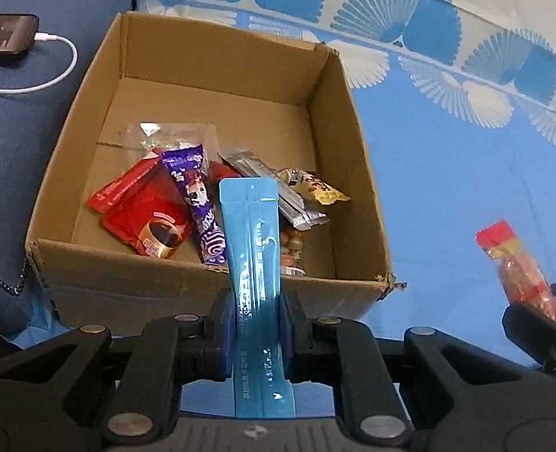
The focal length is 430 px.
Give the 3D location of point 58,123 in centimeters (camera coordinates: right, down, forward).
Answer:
(-21.1, -9.6, 36.8)

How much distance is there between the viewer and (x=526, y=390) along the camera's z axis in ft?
0.216

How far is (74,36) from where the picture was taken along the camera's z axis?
409 millimetres

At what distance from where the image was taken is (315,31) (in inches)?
29.06

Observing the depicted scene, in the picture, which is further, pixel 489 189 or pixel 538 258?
pixel 489 189

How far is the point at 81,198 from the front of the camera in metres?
0.402

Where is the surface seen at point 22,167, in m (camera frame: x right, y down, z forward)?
(-0.221, -0.048, 0.324)

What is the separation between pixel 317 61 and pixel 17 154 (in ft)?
1.225

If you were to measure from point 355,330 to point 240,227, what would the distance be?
72mm

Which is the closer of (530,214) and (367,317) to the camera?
(367,317)

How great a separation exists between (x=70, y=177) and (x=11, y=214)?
0.224 ft

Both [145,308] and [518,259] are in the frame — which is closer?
[518,259]

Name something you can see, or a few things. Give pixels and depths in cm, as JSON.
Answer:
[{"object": "blue stick sachet", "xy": [256, 266], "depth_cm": 15.6}, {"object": "cardboard box", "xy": [346, 133], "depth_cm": 45.4}]

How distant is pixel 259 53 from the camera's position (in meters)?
0.511

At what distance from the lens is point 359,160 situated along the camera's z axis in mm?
414

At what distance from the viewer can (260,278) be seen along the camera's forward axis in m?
0.155

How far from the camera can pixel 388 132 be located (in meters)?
0.641

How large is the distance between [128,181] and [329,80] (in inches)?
10.96
